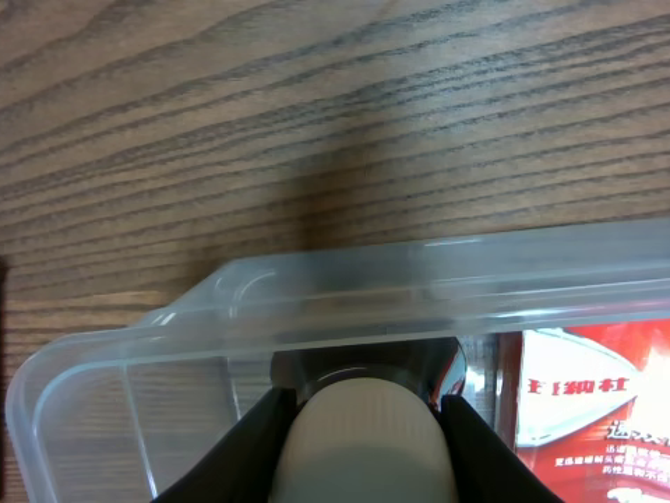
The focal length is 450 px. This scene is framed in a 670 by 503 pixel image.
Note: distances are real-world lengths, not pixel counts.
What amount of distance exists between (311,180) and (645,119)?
0.132 meters

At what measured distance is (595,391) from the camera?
0.160 m

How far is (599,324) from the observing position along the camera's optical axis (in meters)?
0.154

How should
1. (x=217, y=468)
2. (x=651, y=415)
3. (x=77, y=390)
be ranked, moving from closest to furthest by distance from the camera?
(x=217, y=468) → (x=651, y=415) → (x=77, y=390)

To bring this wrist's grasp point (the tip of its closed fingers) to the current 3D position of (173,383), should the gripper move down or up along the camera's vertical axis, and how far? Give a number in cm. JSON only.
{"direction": "down", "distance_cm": 2.7}

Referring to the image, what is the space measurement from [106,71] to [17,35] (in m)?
0.036

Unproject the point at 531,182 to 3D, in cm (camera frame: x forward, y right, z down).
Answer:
(17.6, 7.8, -2.8)

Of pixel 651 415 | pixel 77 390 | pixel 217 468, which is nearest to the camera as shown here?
pixel 217 468

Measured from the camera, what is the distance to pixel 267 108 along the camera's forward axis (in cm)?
17.9

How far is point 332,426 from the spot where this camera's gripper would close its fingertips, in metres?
0.023

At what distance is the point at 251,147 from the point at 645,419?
183mm

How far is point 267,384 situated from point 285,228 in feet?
0.242

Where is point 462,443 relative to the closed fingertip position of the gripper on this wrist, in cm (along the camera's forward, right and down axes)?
(-2.4, 1.5, -0.3)

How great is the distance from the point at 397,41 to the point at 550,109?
64 millimetres

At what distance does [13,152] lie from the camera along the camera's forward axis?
0.633ft

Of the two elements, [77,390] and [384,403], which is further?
[77,390]

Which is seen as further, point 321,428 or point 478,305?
point 478,305

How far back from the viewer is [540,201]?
0.178 meters

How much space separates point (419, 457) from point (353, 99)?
139mm

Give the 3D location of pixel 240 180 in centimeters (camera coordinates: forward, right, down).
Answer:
(18.7, -3.8, -2.9)

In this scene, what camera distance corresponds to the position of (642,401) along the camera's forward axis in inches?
6.26

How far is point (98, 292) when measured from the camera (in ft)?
0.674

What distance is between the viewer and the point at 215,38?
0.174 metres

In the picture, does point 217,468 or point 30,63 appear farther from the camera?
point 30,63

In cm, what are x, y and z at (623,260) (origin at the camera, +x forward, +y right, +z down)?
(18.0, 11.9, 0.4)

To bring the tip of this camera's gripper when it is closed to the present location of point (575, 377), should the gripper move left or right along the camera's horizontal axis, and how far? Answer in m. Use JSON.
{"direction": "right", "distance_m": 0.083}

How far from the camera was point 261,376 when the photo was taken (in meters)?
0.209
